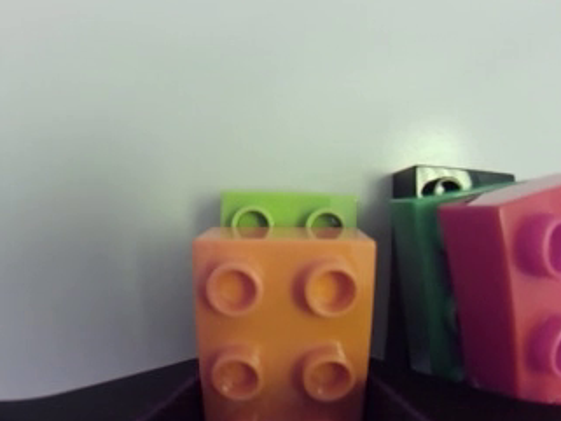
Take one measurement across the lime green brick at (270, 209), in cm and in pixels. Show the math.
Real size ≈ 3.2 cm
Edge pixels: (221, 209), (357, 209)
Size in the image = 357 - 221 = 136 px
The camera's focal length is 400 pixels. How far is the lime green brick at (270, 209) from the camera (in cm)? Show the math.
Distance from the camera = focal length × real size / size in the image = 400 × 3.2 / 136 = 9.4 cm
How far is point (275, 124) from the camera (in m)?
0.109
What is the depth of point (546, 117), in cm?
11.2
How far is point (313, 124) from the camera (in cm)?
10.9
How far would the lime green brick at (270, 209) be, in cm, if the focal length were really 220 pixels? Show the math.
Distance from the camera = focal length × real size / size in the image = 220 × 3.2 / 136 = 5.2 cm
